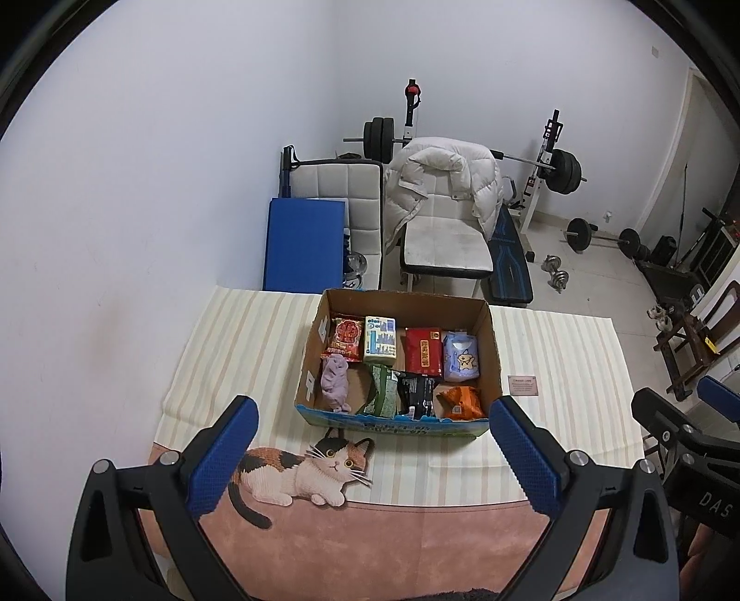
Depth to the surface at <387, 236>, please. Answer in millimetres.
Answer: Around 1494 mm
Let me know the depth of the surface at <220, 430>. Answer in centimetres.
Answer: Around 8.4 cm
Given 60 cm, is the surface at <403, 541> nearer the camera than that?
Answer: Yes
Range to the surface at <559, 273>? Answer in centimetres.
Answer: Around 164.3 cm
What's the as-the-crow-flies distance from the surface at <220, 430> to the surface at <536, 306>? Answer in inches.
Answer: Around 73.8 in
